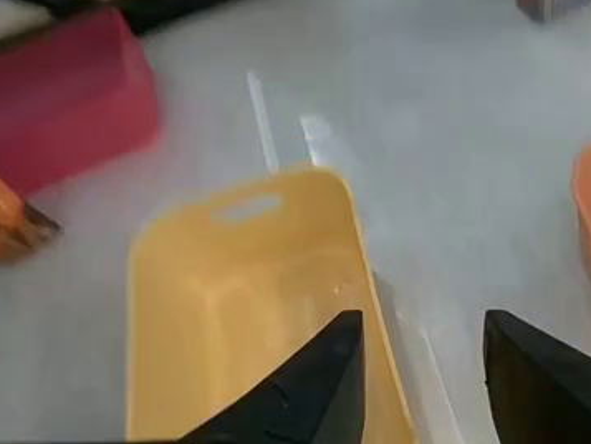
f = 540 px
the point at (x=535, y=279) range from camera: 33.3 cm
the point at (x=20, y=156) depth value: 50.3 cm
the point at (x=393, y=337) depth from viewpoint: 34.7 cm
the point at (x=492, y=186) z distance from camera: 38.0 cm
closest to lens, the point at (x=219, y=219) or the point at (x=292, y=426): the point at (x=292, y=426)
